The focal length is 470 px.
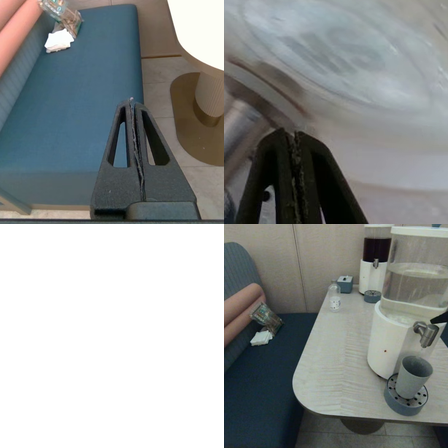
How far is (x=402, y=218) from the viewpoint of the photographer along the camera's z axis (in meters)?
0.379

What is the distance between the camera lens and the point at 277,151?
0.398ft

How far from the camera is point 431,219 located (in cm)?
38.1

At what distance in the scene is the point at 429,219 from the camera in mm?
381
